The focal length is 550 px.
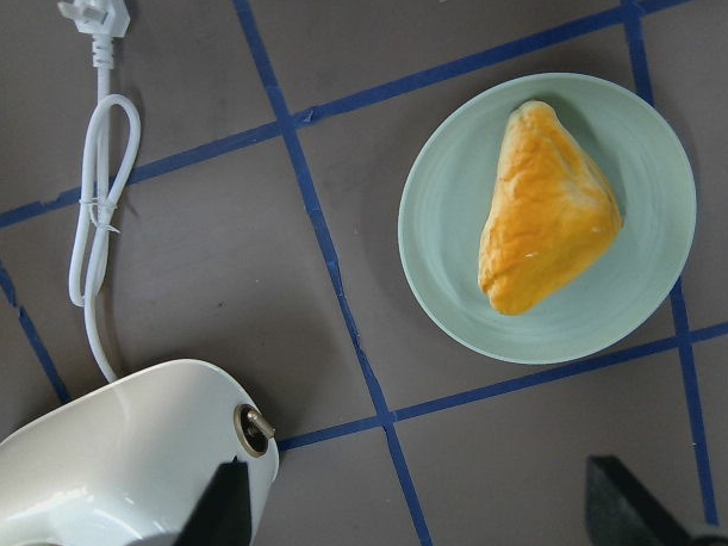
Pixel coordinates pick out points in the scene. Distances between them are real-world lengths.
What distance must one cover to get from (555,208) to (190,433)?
0.270 m

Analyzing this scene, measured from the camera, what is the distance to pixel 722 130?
0.374m

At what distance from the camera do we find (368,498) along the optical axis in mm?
471

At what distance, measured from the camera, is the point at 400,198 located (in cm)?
39.7

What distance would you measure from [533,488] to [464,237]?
0.743 feet

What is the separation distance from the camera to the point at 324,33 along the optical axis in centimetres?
36.8

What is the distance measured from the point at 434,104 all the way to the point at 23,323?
0.356 metres

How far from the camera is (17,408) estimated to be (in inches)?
18.08

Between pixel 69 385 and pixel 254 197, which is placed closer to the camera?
pixel 254 197

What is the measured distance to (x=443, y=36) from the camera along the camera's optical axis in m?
0.365

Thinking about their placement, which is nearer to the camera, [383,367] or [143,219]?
[143,219]

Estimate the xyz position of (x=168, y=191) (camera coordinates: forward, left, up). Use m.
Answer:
(0.403, 0.141, 0.059)

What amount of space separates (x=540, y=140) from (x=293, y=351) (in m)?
0.237

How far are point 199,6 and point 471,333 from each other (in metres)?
0.293

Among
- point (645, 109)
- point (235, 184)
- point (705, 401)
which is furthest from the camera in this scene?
point (705, 401)

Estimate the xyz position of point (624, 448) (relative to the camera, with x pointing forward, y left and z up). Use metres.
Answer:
(0.449, -0.213, -0.144)

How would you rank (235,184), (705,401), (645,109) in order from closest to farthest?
1. (645,109)
2. (235,184)
3. (705,401)

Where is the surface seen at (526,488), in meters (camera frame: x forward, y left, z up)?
(0.464, -0.136, -0.181)

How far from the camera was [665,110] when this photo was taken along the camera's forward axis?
14.66 inches

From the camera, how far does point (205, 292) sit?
42.4 cm

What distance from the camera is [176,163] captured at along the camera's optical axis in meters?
0.396

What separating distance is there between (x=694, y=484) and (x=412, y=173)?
13.94 inches

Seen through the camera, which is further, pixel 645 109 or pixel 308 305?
pixel 308 305
